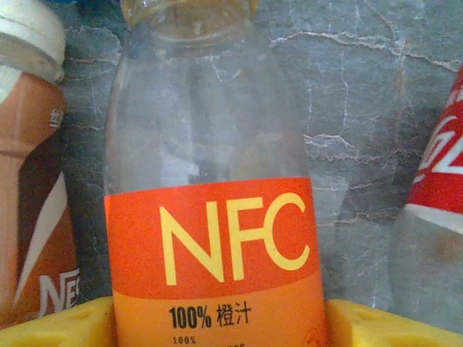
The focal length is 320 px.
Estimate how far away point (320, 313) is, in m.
0.081
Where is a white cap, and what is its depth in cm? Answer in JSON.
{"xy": [28, 20], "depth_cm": 9.9}
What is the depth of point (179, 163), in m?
0.070
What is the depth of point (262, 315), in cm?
6.7
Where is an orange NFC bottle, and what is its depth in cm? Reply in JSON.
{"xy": [210, 216], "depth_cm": 6.6}
